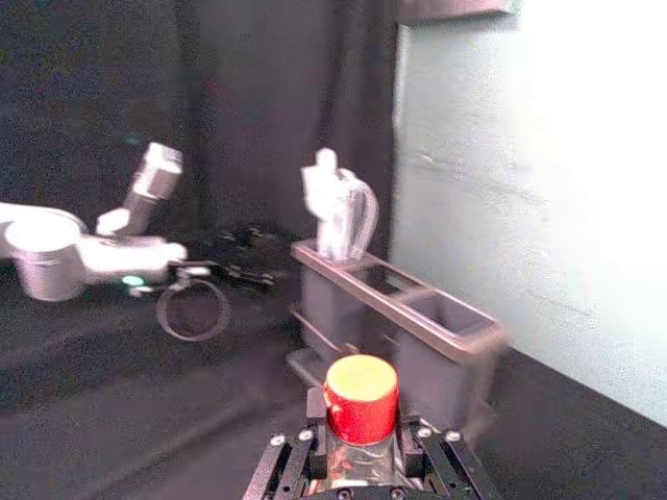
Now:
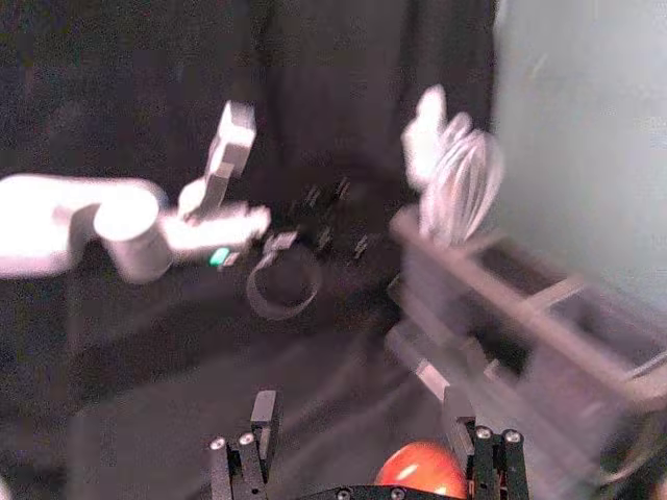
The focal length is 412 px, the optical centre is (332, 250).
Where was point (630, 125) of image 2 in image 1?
[493, 206]
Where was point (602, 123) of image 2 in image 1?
[475, 204]
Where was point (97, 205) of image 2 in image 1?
[9, 222]
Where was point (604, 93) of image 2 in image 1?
[474, 181]
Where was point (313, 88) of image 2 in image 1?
[236, 156]
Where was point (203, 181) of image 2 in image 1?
[125, 208]
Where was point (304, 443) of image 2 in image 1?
[202, 454]
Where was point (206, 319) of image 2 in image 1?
[110, 349]
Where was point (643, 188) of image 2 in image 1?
[507, 257]
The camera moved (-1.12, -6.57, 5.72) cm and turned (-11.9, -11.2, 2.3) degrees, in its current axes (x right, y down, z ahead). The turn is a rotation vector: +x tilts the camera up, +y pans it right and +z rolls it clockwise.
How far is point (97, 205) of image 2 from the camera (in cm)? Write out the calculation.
Same point in image 1: (9, 222)
Lens distortion: small
With the camera's turn undone = (9, 222) rotated by (11.9, 11.2, -2.3) degrees = (113, 153)
Shift in y = 153 − 205 = -52 px
Pixels from centre = 153 − 250 = -97 px
Depth = (focal length × move down − pixels from centre × move ahead) / shift = (412 × (-6.57) − (-97) × 5.72) / (-52) = (-2706.84 − (-554.84)) / (-52) = -2152 / (-52) = 41.4 cm
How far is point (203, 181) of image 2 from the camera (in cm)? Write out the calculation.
Same point in image 1: (125, 208)
Lens distortion: small
With the camera's turn undone = (125, 208) rotated by (11.9, 11.2, -2.3) degrees = (209, 131)
Shift in y = 131 − 181 = -50 px
Pixels from centre = 131 − 250 = -119 px
Depth = (focal length × move down − pixels from centre × move ahead) / shift = (412 × (-6.57) − (-119) × 5.72) / (-50) = (-2706.84 − (-680.68)) / (-50) = -2026.16 / (-50) = 40.5 cm
